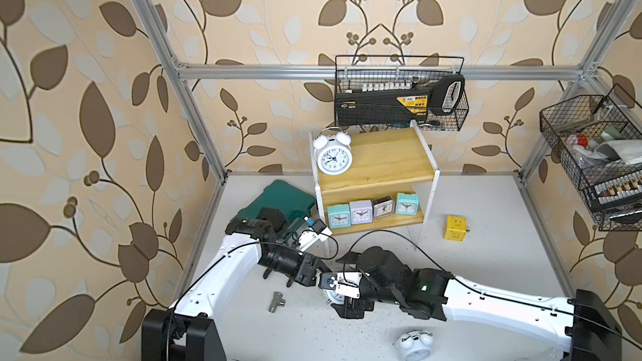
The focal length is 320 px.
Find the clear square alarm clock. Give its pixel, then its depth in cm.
(382, 207), 87.5 cm
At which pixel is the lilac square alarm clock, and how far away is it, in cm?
(361, 211), 86.1 cm
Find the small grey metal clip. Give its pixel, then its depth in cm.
(277, 300), 89.9 cm
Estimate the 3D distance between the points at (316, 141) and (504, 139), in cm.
76.6
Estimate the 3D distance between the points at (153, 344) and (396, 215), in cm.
63.8
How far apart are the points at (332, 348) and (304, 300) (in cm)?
15.5
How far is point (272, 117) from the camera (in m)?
1.072
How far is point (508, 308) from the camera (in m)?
0.477
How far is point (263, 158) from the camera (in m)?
1.202
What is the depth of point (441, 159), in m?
1.201
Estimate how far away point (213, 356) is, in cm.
43.5
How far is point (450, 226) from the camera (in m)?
1.015
